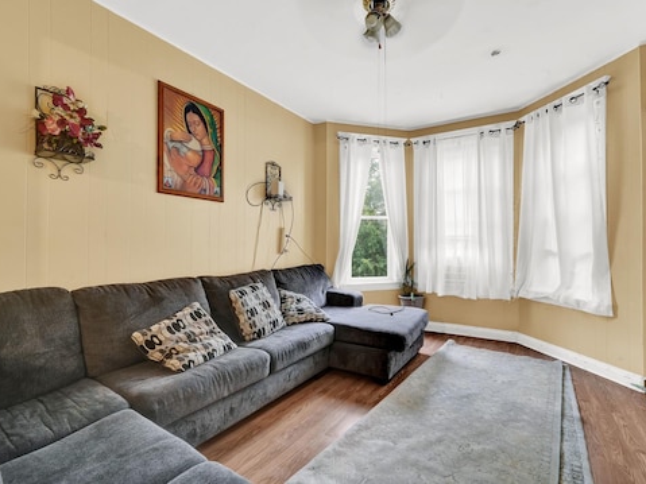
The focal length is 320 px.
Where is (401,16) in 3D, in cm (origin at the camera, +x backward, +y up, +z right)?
(-209, 150, 53)

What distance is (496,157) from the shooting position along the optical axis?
3.63 meters

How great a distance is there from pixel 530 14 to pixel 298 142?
2.61 m

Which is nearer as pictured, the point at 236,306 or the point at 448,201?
the point at 236,306

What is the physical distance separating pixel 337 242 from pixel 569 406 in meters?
2.81

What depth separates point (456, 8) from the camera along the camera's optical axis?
203 centimetres

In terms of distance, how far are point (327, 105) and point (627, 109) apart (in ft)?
9.29

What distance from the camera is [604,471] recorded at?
1.57 m

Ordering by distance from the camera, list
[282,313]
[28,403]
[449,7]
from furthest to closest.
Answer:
[282,313]
[449,7]
[28,403]

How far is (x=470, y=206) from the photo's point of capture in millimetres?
3817

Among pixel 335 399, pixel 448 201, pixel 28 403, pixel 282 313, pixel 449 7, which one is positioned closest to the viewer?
pixel 28 403

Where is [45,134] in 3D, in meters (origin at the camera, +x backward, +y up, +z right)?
(-1.92, 0.61, -1.55)

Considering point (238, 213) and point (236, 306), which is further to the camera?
point (238, 213)

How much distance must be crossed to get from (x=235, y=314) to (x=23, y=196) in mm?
1454

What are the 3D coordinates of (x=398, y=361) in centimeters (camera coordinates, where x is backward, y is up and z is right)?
(-281, -107, 69)

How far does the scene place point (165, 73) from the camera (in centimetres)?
257

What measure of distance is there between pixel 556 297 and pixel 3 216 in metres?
4.27

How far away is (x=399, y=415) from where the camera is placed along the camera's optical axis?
213 centimetres

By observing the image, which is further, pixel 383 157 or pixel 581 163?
pixel 383 157

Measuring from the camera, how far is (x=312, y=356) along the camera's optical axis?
2.72m

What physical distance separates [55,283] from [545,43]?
151 inches

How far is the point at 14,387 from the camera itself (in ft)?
5.27

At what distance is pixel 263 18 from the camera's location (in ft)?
7.41
